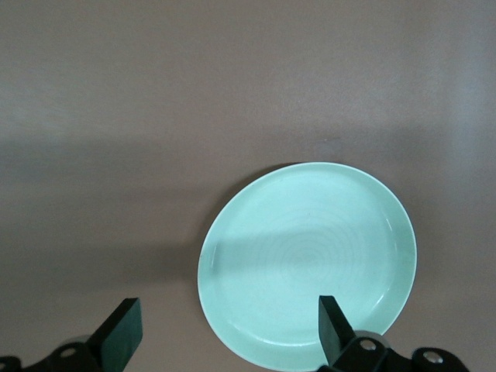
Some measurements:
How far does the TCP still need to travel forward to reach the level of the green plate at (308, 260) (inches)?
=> That'd be 3.8 inches.
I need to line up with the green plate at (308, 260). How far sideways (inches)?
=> Just about 2.4 inches to the right.
